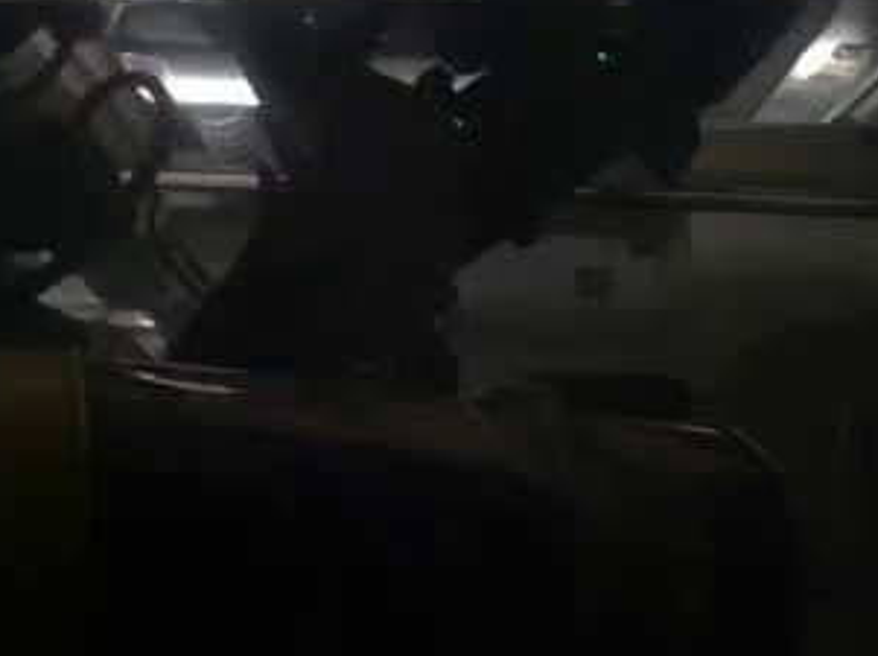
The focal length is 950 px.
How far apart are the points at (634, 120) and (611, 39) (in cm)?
3.1
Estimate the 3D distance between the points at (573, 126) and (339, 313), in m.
0.112
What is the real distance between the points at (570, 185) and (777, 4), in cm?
9.9
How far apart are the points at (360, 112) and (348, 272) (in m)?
0.064
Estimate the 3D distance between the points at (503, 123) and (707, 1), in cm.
8.8
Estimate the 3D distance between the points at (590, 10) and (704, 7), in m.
0.048
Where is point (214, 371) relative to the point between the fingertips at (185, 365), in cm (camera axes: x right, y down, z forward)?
1.1, 0.2, 0.2
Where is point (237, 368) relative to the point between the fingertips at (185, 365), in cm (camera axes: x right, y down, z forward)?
1.9, 0.1, 0.1
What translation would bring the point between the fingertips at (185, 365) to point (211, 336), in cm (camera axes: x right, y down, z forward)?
1.3, -1.0, -1.2
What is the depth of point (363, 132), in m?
0.283
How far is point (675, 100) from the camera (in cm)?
36.5
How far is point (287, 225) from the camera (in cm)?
34.9
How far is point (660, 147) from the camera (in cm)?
37.5
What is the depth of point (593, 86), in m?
0.353
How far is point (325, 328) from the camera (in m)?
0.366
